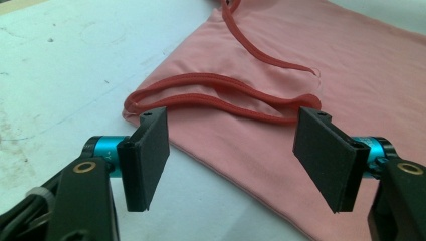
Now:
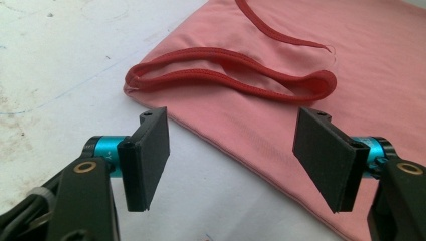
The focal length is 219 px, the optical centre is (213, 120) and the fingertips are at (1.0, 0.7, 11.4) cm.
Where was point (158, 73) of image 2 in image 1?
[155, 98]
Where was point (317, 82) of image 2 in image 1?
[303, 105]
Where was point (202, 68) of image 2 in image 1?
[196, 93]
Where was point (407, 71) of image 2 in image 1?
[387, 90]
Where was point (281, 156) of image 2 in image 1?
[272, 176]
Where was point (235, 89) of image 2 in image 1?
[228, 112]
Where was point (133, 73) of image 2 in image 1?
[131, 100]
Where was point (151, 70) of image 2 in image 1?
[148, 96]
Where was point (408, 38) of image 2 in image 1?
[388, 58]
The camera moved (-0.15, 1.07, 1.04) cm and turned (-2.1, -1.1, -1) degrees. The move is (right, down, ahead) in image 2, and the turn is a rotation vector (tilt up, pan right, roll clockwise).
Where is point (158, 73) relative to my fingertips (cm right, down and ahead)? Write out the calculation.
In image 1: (155, 98)
Lens distortion: small
Without the rotation = (155, 98) rotated by (2.1, 1.1, 1) degrees = (160, 89)
Parallax in y = 89 - 73 = 16 px
Pixels from centre = 89 - 120 = -31 px
Depth = (focal length · move down - pixels from centre · move ahead) / parallax = (219 · 1.07 - (-31) · 1.04) / 16 = (234.33 - (-32.24)) / 16 = 266.57 / 16 = 16.7 cm
Right of the camera = (x - centre x) · depth / focal length = (158 - 213) · 16.7 / 219 = -4.2 cm
Down from the camera = (y - centre y) · depth / focal length = (73 - 120) · 16.7 / 219 = -3.6 cm
From the fingertips = (right, down, depth) - fingertips = (-4.2, -3.6, 16.7) - (1.0, 0.7, 11.4) = (-5.2, -4.3, 5.3) cm
If I closed now, would that point be between the fingertips? no
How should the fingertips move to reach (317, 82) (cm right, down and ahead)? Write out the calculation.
In image 1: (303, 105)
Lens distortion: small
Without the rotation = (303, 105) rotated by (2.1, 1.1, 1) degrees = (309, 98)
Parallax in y = 98 - 82 = 16 px
Pixels from centre = 98 - 120 = -22 px
Depth = (focal length · move down - pixels from centre · move ahead) / parallax = (219 · 1.07 - (-22) · 1.04) / 16 = (234.33 - (-22.88)) / 16 = 257.21 / 16 = 16.1 cm
Right of the camera = (x - centre x) · depth / focal length = (317 - 213) · 16.1 / 219 = 7.6 cm
Down from the camera = (y - centre y) · depth / focal length = (82 - 120) · 16.1 / 219 = -2.8 cm
From the fingertips = (right, down, depth) - fingertips = (7.6, -2.8, 16.1) - (1.0, 0.7, 11.4) = (6.6, -3.5, 4.7) cm
If I closed now, would that point be between the fingertips? no
